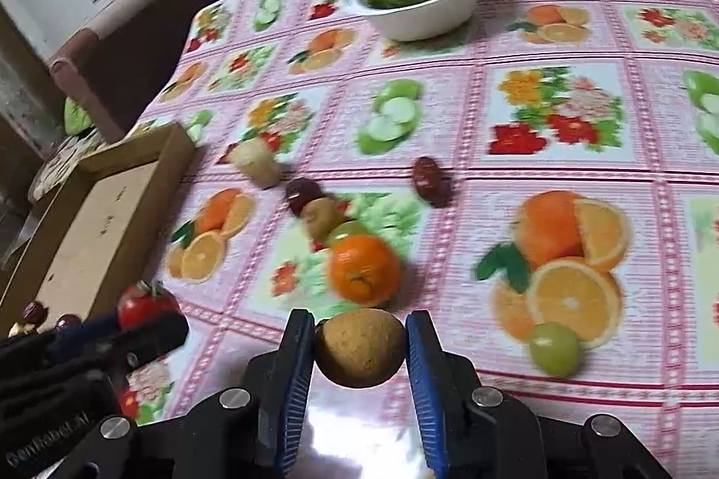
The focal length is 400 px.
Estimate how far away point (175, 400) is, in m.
0.210
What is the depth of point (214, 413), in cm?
6.9
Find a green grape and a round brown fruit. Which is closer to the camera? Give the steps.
Green grape: pixel (554, 347), depth: about 14.2 cm
Round brown fruit: pixel (361, 348), depth: about 10.8 cm
Comparison: 10.8 < 14.2
Answer: round brown fruit
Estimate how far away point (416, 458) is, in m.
0.148
